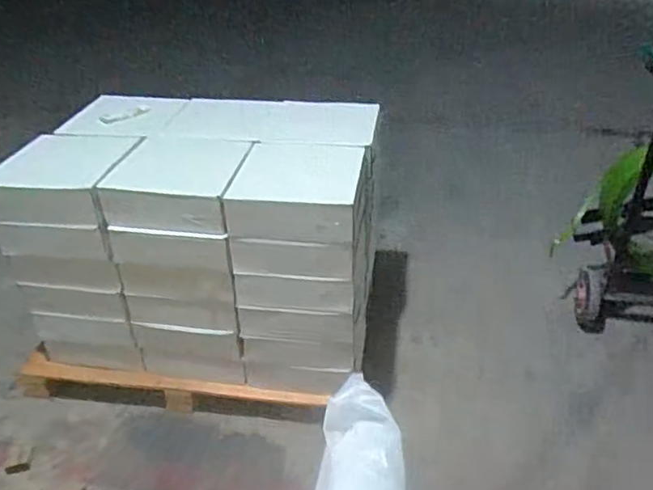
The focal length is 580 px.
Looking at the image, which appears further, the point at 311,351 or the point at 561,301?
the point at 561,301

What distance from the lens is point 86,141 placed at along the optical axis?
5.726ft

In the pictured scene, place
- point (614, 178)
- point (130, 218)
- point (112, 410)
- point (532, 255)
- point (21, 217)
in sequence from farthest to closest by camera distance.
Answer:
point (532, 255), point (614, 178), point (112, 410), point (21, 217), point (130, 218)

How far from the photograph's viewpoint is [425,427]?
175.0 cm

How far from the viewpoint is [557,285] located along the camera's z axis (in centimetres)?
224.3

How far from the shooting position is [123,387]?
1.861 meters

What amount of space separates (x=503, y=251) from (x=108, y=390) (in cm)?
159.6

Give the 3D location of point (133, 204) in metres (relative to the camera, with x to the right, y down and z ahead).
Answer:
(-0.485, -0.101, 1.471)

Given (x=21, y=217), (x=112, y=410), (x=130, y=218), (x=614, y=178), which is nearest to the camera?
(x=130, y=218)

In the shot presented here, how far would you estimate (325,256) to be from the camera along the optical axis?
4.816 feet

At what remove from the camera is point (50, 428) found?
1.771 meters

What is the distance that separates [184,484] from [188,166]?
889 millimetres

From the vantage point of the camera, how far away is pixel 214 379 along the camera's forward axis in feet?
5.696

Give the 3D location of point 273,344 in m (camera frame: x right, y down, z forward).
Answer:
(-0.153, 0.287, 1.677)

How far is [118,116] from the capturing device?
6.010 ft

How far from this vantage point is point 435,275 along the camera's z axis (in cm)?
237.0

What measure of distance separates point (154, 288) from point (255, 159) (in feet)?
1.495

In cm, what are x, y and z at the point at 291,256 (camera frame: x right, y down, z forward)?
(-8.9, 3.0, 149.8)

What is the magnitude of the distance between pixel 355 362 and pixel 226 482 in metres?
0.480

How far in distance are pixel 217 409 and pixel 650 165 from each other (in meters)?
1.632

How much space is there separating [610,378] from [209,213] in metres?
1.405

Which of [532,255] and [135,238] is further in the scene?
[532,255]

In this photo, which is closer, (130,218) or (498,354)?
(130,218)
